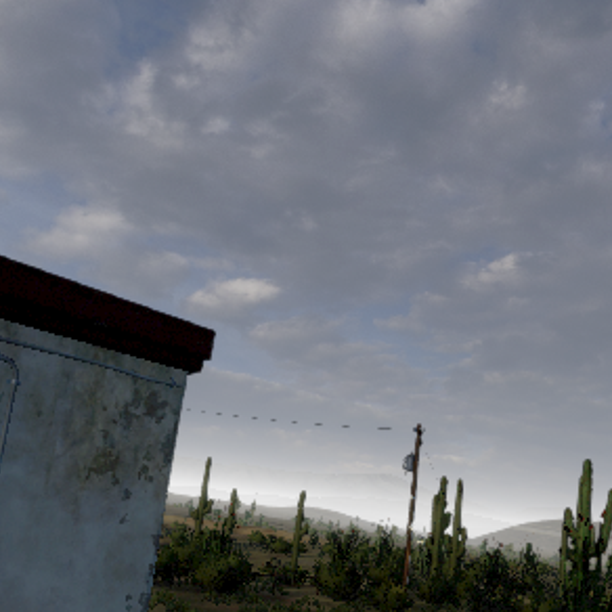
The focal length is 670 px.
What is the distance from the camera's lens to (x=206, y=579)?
82.3 feet

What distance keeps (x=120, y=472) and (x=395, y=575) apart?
30.5 metres

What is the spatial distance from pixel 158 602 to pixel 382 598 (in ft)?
31.4

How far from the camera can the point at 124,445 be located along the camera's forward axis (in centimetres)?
355

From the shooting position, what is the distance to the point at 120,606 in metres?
3.41

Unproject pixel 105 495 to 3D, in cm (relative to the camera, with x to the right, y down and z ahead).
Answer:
(-103, 101, 343)

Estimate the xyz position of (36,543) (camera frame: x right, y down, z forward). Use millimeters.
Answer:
(-1272, 1154, 3148)

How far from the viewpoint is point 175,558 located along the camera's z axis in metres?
26.8

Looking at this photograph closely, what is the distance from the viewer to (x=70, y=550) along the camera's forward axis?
326 cm

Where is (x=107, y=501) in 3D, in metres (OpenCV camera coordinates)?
(-1.02, 1.04, 3.44)

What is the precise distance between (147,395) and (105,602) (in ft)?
3.59

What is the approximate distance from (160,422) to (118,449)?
0.29 m

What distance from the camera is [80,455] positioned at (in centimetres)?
337

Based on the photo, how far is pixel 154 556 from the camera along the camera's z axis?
3.59 meters

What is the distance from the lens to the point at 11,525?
10.1ft

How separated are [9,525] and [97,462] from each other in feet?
1.66

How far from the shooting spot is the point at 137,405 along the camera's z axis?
3.64 meters
